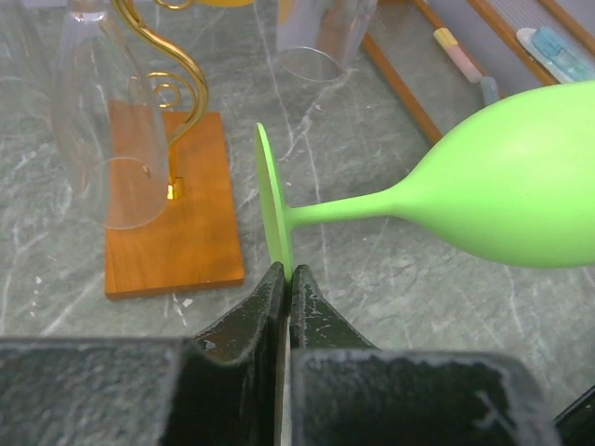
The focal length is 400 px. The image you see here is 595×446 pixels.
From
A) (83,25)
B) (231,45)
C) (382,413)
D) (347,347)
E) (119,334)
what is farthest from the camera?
(231,45)

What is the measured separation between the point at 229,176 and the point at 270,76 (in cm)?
19.9

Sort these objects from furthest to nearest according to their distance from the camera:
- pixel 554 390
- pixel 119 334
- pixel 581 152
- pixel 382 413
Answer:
1. pixel 554 390
2. pixel 119 334
3. pixel 581 152
4. pixel 382 413

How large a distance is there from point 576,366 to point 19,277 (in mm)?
563

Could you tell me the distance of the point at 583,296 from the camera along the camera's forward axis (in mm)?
478

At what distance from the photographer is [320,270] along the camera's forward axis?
0.418 m

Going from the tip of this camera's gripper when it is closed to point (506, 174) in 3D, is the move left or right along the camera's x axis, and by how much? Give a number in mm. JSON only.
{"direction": "right", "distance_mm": 77}

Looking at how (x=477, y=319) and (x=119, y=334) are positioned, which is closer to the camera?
(x=119, y=334)

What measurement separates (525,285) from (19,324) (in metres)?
0.517

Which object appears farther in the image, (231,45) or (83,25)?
(231,45)

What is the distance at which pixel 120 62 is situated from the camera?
0.174 metres

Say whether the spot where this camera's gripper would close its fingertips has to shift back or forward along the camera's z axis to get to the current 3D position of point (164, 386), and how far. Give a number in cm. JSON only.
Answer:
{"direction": "back", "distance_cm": 11.6}

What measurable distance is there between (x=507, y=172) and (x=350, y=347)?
102 mm

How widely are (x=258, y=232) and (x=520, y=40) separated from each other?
0.358m

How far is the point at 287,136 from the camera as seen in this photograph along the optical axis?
50.4 centimetres

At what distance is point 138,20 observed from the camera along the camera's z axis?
252 millimetres

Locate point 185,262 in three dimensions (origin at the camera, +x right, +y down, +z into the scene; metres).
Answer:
(-0.102, 0.036, 0.371)

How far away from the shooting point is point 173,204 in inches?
15.66

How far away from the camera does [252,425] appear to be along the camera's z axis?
0.060m

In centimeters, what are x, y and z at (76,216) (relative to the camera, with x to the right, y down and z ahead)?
(-21.2, -0.6, 39.1)

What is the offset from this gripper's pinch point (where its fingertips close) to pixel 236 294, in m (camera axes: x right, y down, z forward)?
(-0.056, 0.050, 0.237)

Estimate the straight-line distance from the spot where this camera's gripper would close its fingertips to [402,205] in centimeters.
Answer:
5.1

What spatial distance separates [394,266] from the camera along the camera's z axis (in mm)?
440

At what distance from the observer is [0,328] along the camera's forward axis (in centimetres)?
32.8

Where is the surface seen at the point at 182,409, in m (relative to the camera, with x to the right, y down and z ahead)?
(-0.010, 0.017, 0.036)

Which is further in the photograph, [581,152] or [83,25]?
[83,25]

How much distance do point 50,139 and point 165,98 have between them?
134mm
